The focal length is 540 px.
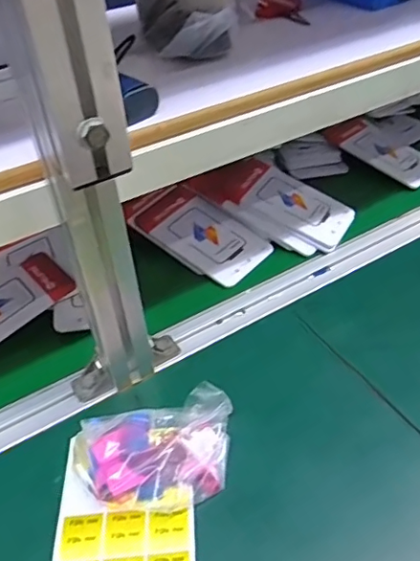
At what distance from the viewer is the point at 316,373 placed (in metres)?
0.51

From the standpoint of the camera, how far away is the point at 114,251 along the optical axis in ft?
1.34

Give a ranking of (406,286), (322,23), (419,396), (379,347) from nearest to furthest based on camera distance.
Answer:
(419,396), (379,347), (406,286), (322,23)

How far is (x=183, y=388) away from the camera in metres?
0.51

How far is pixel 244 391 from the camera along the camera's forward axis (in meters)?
0.49

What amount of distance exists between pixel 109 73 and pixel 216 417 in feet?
0.98

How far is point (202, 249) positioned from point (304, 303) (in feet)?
0.46

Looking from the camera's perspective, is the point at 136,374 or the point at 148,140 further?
the point at 136,374

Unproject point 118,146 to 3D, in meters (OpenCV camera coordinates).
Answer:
(-0.054, -0.078, 0.314)

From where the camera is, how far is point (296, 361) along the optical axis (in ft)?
1.73

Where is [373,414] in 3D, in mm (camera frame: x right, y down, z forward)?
(146, 119, 478)

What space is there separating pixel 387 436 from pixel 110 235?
0.950ft

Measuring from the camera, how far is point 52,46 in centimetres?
26.9

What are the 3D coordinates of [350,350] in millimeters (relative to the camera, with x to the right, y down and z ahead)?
(140, 70, 532)

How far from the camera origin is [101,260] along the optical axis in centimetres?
40.8

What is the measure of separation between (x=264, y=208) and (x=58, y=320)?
0.911 feet

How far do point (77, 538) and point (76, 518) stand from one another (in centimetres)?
1.6

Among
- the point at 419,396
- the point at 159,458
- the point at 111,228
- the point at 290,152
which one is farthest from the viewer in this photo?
the point at 290,152

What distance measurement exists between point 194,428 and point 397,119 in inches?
25.20

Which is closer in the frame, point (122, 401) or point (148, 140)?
point (148, 140)

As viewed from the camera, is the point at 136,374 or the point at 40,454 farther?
the point at 136,374

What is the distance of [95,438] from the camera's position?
45.5 cm

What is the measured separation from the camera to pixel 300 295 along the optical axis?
590mm
